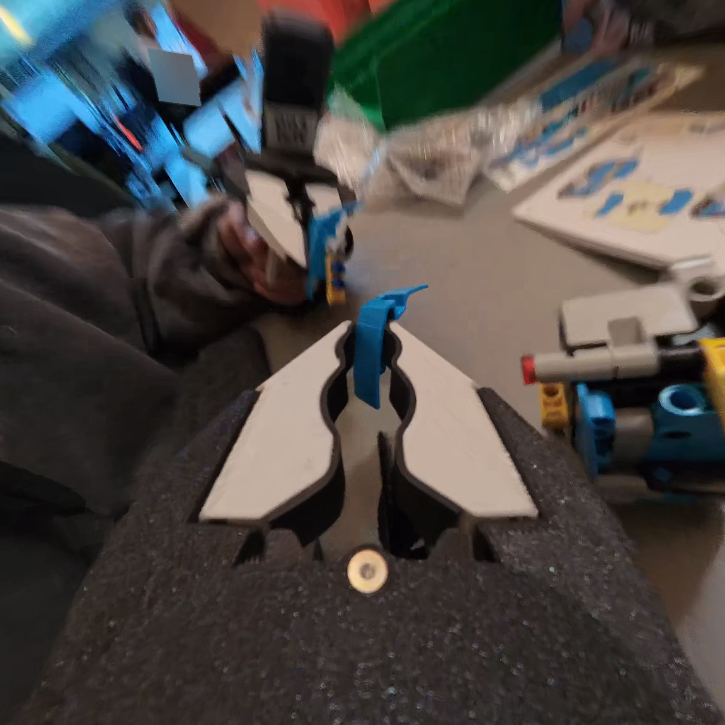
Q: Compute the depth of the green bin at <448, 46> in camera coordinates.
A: About 34.4 centimeters
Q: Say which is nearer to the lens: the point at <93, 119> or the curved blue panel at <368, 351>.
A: The curved blue panel at <368, 351>
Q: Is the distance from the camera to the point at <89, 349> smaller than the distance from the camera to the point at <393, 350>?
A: No
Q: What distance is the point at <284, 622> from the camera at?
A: About 4.7 centimeters
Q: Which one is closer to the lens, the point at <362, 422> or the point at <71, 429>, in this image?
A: The point at <362, 422>
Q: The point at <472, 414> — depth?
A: About 8.5 centimeters
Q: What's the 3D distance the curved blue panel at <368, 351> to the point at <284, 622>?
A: About 9.3 centimeters
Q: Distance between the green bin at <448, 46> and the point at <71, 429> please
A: About 51.3 centimeters
